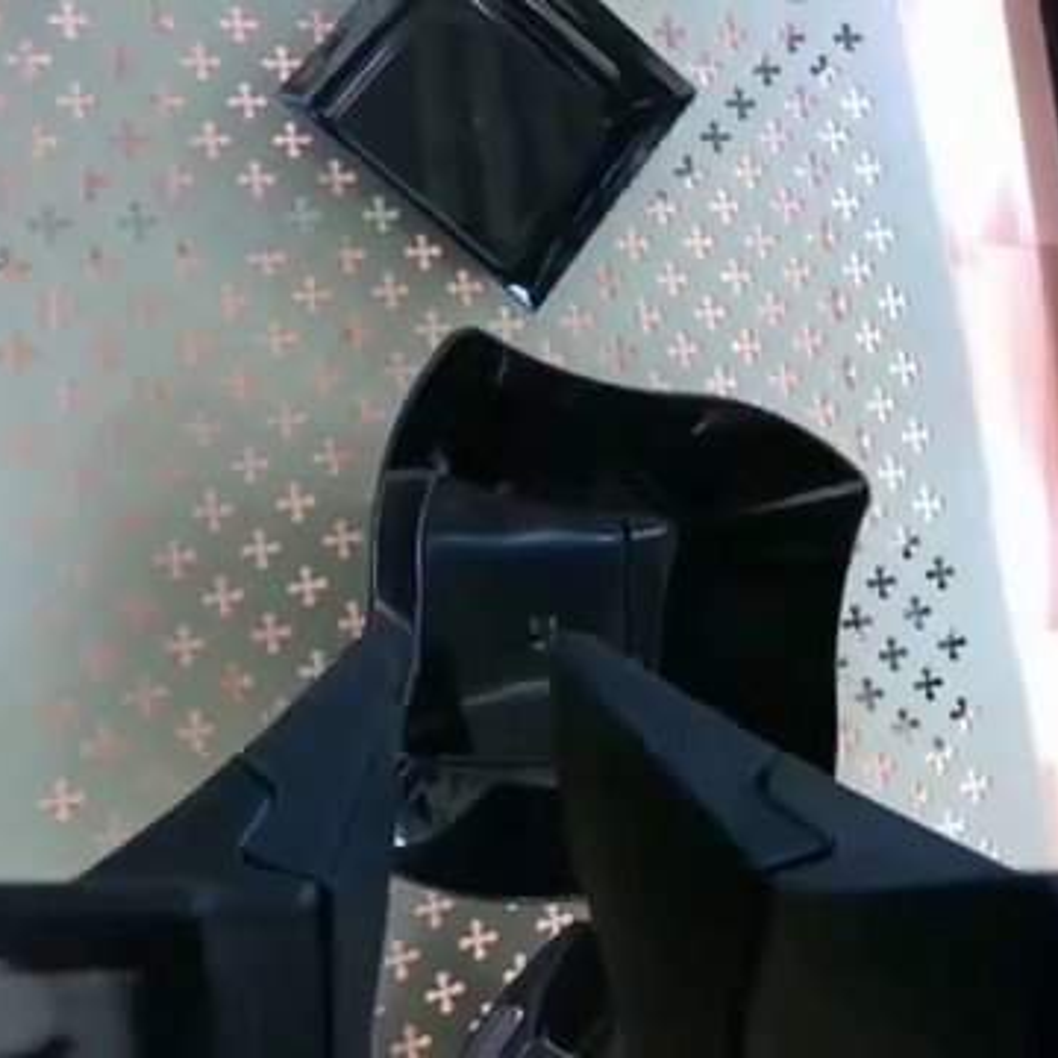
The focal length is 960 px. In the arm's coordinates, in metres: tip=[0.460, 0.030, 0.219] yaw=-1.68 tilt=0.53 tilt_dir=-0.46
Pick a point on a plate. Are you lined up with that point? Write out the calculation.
Plate: pixel (759, 559)
Where the gripper would land: (379, 678)
Gap right in the picture ≈ 0.070 m
Gap up in the picture ≈ 0.022 m
Picture right, in the arm's axes = (cos(yaw), sin(yaw)) = (cos(-1.68), sin(-1.68)) = (-0.109, -0.994)
Picture up, in the arm's axes = (-sin(yaw), cos(yaw)) = (0.994, -0.109)
Move = gap right · picture right + gap up · picture up = 0.070 · (-0.109, -0.994) + 0.022 · (0.994, -0.109) = (0.014, -0.072) m
Goal = tip + move = (0.460, 0.030) + (0.014, -0.072) = (0.474, -0.042) m
Distance to move = √(0.014² + (-0.072)²) = 0.073 m
Lined up (within 0.02 m)? 0.073 ≥ 0.02, so no
